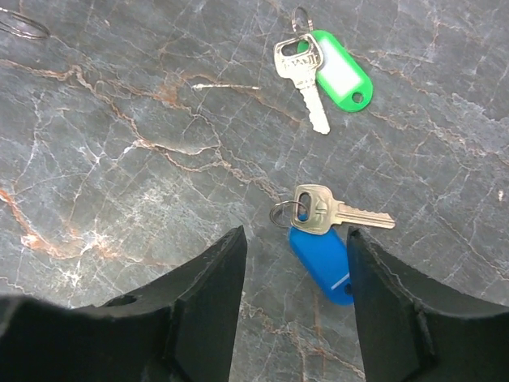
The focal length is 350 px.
Prompt: Which horizontal side of the robot's hand does the green key at (343, 79) occupy in the photo?
Response: Right.

Prompt: From the camera's view, is my hand to the right of the blue key at (319, 249)?
Response: Nope.

Prompt: Which direction on screen, down or up, brings the green key at (343, 79) to the blue key at (319, 249)?
Response: Down.

